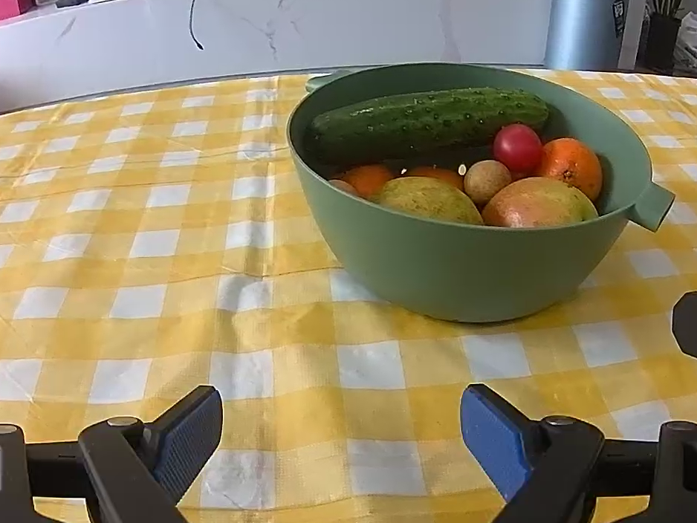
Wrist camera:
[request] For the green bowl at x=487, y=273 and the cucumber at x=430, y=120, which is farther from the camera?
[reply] The cucumber
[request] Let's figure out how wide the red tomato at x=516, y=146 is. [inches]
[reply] 1.2 inches
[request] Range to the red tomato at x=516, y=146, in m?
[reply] 0.303 meters
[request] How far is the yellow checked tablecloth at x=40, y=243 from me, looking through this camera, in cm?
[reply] 34.6 centimeters
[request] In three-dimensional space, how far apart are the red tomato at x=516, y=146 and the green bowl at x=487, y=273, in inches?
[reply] 4.3 inches
